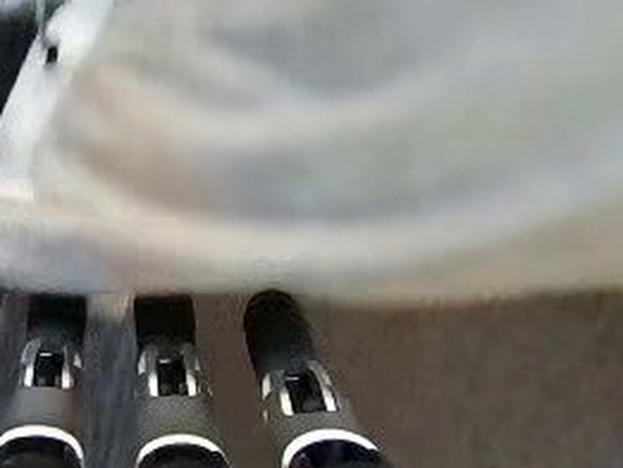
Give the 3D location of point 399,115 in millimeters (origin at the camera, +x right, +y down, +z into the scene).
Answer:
(14, -21, 135)

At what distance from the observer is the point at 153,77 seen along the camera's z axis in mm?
138

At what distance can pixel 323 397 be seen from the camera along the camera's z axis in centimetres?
14.2

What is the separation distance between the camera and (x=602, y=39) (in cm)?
13.3

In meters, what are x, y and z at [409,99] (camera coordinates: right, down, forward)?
(0.016, -0.023, 0.134)

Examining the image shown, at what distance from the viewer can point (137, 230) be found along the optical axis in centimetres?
14.5

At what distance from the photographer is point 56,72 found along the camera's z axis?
0.144 meters

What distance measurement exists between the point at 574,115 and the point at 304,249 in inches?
1.92

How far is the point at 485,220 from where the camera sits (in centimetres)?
14.7

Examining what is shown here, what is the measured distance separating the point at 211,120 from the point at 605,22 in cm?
6.3

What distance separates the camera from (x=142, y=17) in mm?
135

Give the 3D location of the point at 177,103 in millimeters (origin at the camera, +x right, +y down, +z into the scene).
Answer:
(-24, -24, 138)

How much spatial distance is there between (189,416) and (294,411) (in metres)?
0.018

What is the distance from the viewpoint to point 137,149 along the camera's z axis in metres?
0.141

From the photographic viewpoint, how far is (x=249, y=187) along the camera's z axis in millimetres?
143
